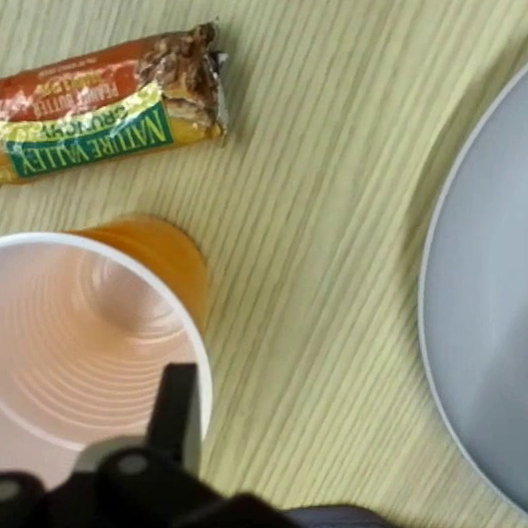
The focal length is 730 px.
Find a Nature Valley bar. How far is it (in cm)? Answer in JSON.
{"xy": [77, 111], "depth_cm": 28.6}
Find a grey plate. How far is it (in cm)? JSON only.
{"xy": [511, 254], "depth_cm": 31.0}
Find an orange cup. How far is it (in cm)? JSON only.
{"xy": [52, 343], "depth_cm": 29.7}
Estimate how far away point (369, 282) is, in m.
0.322
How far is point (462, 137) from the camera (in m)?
0.301
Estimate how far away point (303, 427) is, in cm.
34.5
